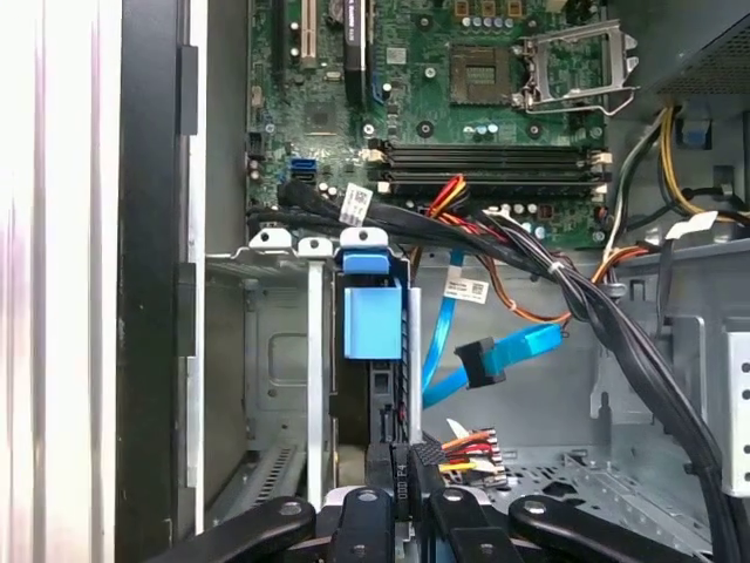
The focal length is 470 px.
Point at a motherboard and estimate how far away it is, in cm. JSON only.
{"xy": [389, 96], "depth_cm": 31.7}
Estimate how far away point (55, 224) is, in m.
0.328
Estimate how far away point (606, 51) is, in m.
0.307
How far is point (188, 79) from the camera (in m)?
0.160
